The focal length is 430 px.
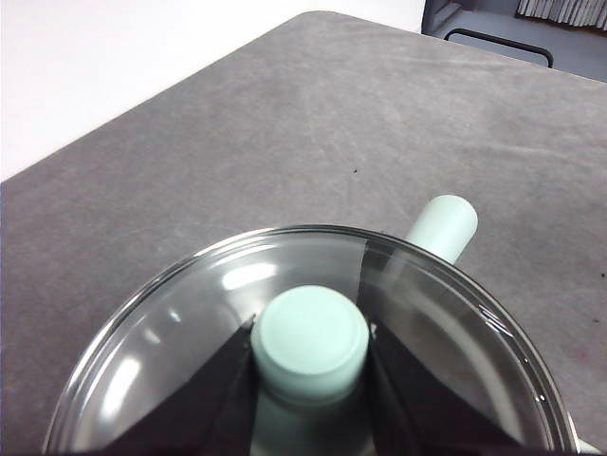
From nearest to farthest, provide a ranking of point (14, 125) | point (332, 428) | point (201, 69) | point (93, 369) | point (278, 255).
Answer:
point (332, 428) → point (93, 369) → point (278, 255) → point (14, 125) → point (201, 69)

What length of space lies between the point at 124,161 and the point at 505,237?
1.275ft

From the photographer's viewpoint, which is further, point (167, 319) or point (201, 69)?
point (201, 69)

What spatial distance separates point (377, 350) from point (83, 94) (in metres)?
0.49

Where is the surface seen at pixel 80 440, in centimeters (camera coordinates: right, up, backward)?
(-7.4, -6.8, -13.9)

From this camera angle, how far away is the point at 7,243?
37.8 cm

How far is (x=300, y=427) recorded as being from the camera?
0.11 metres

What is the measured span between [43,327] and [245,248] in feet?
0.74

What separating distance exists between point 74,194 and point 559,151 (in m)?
0.52

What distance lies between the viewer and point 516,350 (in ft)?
0.51

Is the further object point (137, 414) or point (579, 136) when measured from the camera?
point (579, 136)

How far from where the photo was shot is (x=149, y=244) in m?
0.38

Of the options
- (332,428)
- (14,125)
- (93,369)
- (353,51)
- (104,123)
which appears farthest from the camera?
(353,51)

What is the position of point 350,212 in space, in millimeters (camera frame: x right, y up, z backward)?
(38, 16, -416)

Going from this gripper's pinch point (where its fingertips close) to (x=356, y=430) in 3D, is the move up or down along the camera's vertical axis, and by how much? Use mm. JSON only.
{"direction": "down", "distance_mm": 23}

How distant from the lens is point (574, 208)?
0.43 meters

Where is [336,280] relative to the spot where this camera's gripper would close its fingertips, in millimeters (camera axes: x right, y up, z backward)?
(10, 6, -70)

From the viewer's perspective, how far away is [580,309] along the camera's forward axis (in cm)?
34.6

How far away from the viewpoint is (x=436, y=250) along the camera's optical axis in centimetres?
22.7

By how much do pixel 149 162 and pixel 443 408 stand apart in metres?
0.44

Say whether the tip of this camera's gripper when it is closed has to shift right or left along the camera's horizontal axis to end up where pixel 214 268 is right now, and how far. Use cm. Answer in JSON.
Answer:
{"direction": "left", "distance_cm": 4.2}

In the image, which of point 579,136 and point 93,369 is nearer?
point 93,369

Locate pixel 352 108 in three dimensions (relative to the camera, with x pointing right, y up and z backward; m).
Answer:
(0.052, 0.151, -0.544)

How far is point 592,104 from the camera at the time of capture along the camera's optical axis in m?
0.56

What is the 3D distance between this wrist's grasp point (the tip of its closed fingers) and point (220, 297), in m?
0.07

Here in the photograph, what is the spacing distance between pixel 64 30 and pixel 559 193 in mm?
523

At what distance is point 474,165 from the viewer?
47.0 centimetres
